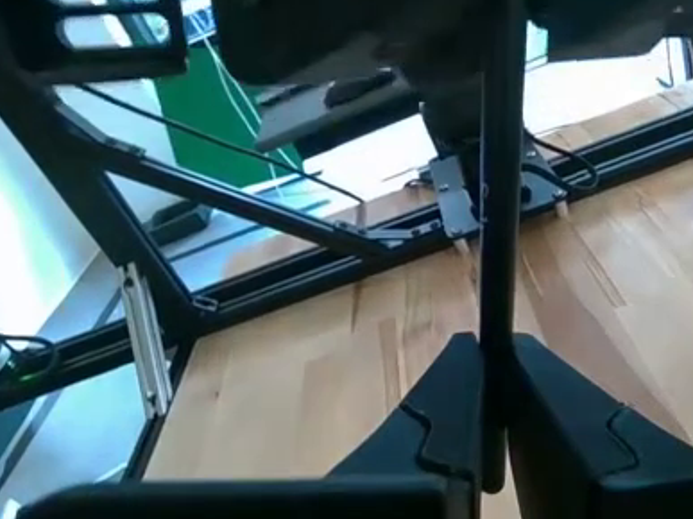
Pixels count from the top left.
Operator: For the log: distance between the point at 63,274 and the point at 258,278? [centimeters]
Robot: 349.3
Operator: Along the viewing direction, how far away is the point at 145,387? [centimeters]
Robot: 59.6
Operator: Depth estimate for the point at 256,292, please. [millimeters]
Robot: 664
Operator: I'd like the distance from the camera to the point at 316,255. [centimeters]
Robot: 66.5
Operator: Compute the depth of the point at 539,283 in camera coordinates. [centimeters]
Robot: 48.7
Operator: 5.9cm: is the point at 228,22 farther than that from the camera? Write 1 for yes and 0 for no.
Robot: 1
